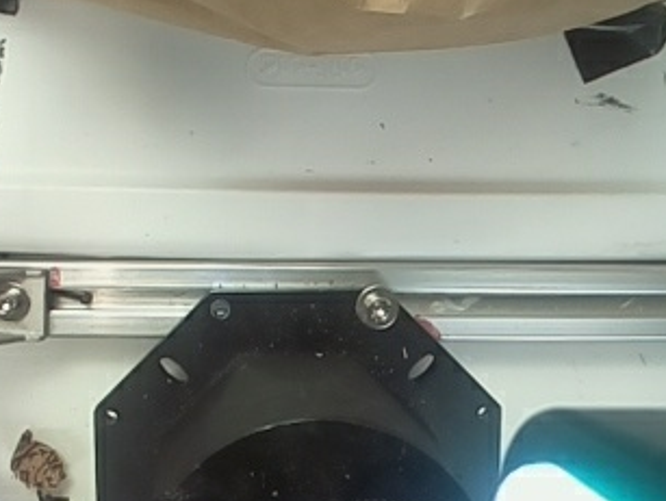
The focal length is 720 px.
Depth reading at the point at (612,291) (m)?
Roughly 0.292 m
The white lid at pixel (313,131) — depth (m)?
Roughly 0.274 m
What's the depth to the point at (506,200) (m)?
Roughly 0.284 m
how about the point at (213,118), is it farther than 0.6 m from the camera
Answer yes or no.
No
